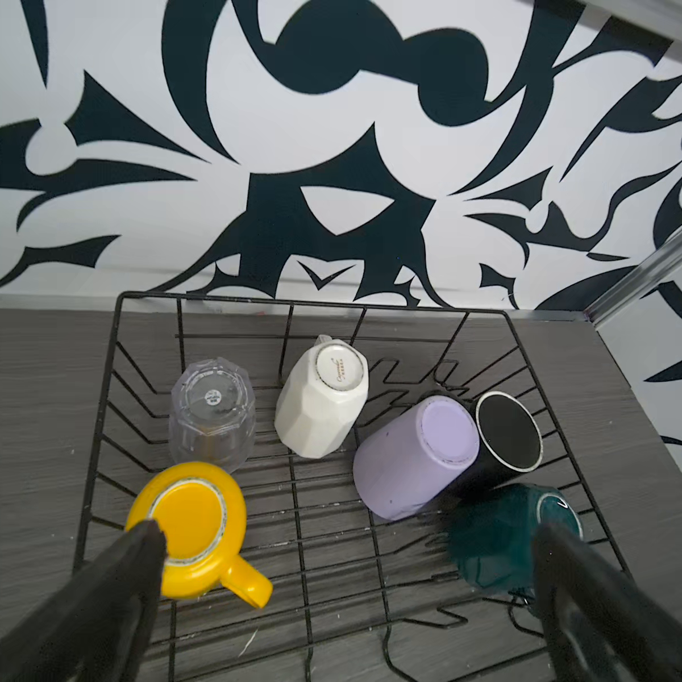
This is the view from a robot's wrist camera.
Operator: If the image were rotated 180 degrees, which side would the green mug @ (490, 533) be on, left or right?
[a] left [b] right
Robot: a
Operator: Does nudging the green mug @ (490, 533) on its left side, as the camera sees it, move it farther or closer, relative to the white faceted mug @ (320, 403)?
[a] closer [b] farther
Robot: b
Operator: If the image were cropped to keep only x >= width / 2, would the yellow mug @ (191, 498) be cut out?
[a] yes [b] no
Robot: a
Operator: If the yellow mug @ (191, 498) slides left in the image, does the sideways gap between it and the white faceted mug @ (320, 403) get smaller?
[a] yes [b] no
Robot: b
